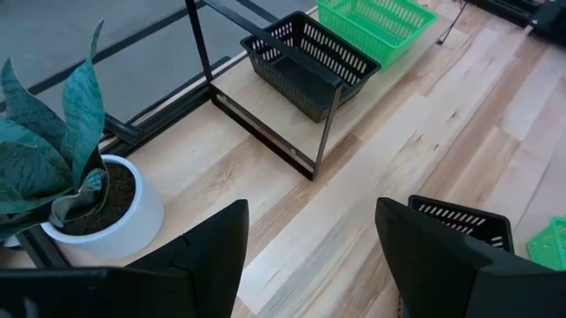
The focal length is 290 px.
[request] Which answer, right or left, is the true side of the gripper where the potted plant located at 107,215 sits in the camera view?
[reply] left
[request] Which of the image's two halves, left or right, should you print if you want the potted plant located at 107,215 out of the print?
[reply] right
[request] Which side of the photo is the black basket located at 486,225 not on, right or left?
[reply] left
